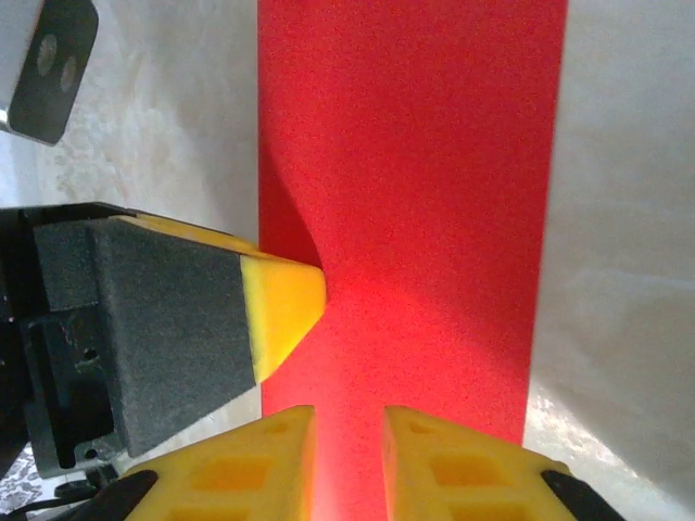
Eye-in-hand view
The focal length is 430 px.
Operator: Estimate the true distance between the spot at pixel [442, 272] and the spot at pixel [178, 177]. In cm, please. Tell me briefly.
Robot: From the spot at pixel [442, 272] to the spot at pixel [178, 177] it is 16.5 centimeters.
Operator: Please tell me the depth of the spot at pixel [288, 434] as seen from the camera. In cm, please. Tell me briefly.
Robot: The camera sees the spot at pixel [288, 434] at a depth of 7.6 centimeters.
Operator: Can you tell if the spot at pixel [65, 26] is closer to the camera than the spot at pixel [178, 177]?
Robot: Yes
Operator: Checking: how far is the spot at pixel [238, 40] from the spot at pixel [288, 434] (cm)? Tell me briefly.
Robot: The spot at pixel [238, 40] and the spot at pixel [288, 434] are 15.3 centimeters apart.
